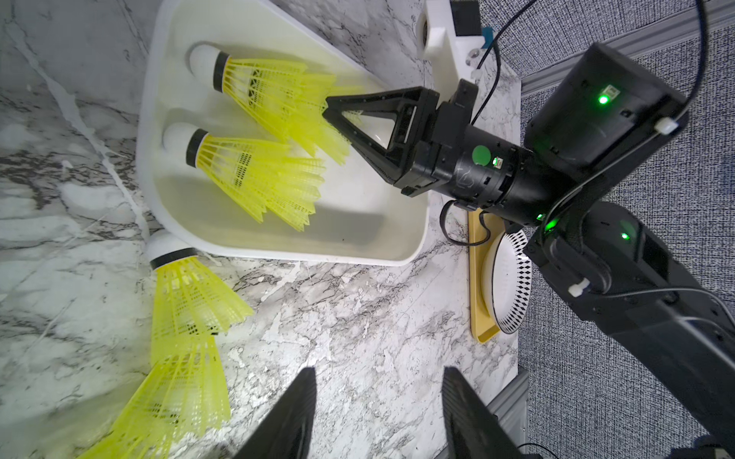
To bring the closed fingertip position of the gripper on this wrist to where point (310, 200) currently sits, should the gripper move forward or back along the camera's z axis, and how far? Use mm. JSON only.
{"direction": "forward", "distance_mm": 109}

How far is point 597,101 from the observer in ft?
0.49

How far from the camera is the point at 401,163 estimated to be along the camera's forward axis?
182 mm

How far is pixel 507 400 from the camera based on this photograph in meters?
0.61

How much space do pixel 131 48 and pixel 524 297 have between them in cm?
68.8

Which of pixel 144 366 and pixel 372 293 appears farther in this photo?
pixel 372 293

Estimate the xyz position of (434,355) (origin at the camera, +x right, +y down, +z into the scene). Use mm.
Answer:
(97, 184, 413)

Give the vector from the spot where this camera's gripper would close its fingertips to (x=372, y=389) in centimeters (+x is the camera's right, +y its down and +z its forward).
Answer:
(-0.2, 13.4, 23.1)

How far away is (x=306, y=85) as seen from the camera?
0.21 meters

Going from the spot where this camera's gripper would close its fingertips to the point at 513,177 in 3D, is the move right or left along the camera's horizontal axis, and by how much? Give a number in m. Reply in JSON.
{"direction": "right", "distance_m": 0.104}

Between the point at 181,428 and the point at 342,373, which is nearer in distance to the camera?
the point at 181,428

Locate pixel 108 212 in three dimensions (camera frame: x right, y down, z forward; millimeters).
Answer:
(-175, -14, 168)

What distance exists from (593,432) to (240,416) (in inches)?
31.38

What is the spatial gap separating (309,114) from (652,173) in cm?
70.3

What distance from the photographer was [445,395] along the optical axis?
8.8 cm

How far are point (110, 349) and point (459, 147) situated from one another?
0.874 ft

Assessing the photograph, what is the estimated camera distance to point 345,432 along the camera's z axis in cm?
29.9

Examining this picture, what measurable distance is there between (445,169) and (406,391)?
1.056 ft

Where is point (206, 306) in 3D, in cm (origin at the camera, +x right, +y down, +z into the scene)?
(-11.0, 4.5, 16.8)

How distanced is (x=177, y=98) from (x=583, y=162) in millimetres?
290

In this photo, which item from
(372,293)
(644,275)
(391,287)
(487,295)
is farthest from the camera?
(487,295)

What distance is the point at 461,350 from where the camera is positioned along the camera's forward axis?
0.47 m

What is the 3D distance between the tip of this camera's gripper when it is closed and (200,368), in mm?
145

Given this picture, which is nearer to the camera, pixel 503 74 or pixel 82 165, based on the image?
pixel 82 165

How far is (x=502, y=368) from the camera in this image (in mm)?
594

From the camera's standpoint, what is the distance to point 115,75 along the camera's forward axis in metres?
0.17

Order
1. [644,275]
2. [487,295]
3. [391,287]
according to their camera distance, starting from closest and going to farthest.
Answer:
1. [644,275]
2. [391,287]
3. [487,295]
